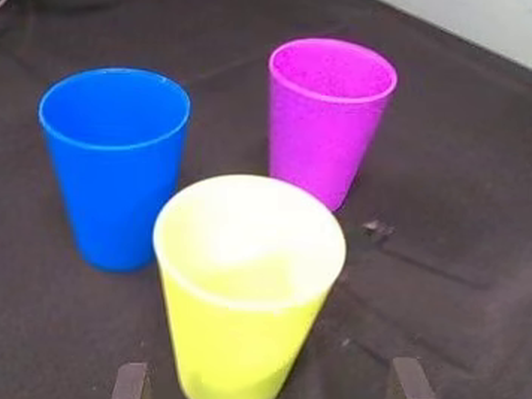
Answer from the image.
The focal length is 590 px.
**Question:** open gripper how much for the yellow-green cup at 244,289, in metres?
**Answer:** 0.056 m

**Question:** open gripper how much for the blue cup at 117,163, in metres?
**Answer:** 0.053 m

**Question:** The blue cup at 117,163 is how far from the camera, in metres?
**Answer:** 0.233 m

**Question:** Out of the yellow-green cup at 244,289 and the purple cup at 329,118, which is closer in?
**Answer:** the yellow-green cup

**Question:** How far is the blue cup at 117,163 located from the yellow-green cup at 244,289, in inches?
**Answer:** 2.8 in

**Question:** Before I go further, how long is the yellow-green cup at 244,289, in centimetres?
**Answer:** 8.8 cm

